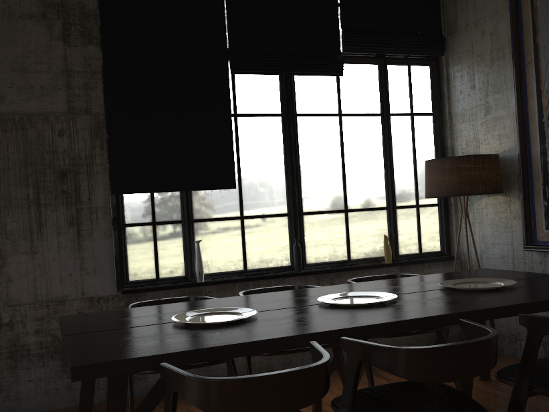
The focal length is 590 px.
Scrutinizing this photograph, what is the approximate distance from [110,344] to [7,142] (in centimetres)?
285

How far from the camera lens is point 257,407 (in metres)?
2.32

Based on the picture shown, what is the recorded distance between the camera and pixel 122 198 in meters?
5.54

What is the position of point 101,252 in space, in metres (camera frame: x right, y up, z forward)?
(-1.58, -0.43, 5.36)

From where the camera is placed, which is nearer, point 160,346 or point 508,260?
point 160,346

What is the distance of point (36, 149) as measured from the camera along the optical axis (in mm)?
5182

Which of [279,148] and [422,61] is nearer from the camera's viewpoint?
[279,148]

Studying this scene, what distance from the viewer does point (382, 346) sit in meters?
2.71

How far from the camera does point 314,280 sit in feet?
20.2

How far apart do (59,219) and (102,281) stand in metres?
0.68

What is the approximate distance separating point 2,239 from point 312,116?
3.28 meters

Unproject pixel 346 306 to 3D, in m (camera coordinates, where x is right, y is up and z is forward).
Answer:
(0.46, -0.64, 3.77)

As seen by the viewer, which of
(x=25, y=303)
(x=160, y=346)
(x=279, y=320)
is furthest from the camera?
(x=25, y=303)

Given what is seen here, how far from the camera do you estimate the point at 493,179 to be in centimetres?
580

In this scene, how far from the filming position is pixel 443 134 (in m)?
6.92

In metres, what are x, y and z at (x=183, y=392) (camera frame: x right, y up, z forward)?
(-0.37, -0.77, 2.41)

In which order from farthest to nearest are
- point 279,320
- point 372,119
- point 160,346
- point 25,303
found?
point 372,119
point 25,303
point 279,320
point 160,346

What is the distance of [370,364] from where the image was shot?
15.8 ft

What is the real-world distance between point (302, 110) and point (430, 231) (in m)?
2.04

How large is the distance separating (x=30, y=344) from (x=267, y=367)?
7.43 ft

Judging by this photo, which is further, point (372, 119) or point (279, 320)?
point (372, 119)

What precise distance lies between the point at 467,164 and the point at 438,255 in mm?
1430

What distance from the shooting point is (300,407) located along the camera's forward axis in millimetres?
2404
